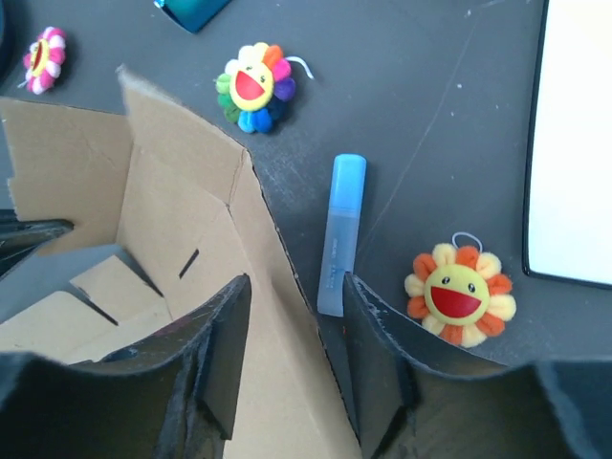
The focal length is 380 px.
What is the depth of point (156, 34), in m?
0.357
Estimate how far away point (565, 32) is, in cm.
23.3
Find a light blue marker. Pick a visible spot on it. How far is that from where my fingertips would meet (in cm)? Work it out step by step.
Where the fingertips would meet: at (296, 283), depth ≈ 14.9 cm
Light blue marker: at (342, 214), depth ≈ 27.2 cm
Ahead = object depth − fingertip depth = 27.2 − 14.9 = 12.3 cm
Right of the fingertips ≈ 3.0 cm
Down from the fingertips ≈ -3.3 cm
Straight-line distance = √(ahead² + right² + down²) = √(12.3² + 3.0² + (-3.3)²) = 13.1 cm
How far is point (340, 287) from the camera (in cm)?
27.0
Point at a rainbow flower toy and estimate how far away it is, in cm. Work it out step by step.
Pixel: (255, 86)
Edge pixels: (229, 121), (283, 53)
Size in the image = √((283 − 229)² + (121 − 53)²) = 87 px
Real size ≈ 7.1 cm
Distance from the camera = focal length × real size ÷ size in the image = 380 × 7.1 ÷ 87 = 31.0 cm
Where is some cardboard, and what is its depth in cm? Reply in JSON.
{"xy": [151, 181], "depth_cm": 25.0}
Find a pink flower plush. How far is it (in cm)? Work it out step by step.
Pixel: (45, 57)
Edge pixels: (29, 90), (59, 29)
Size in the image = √((59 − 29)² + (90 − 29)²) = 68 px
Real size ≈ 7.1 cm
Distance from the camera = focal length × real size ÷ size in the image = 380 × 7.1 ÷ 68 = 39.7 cm
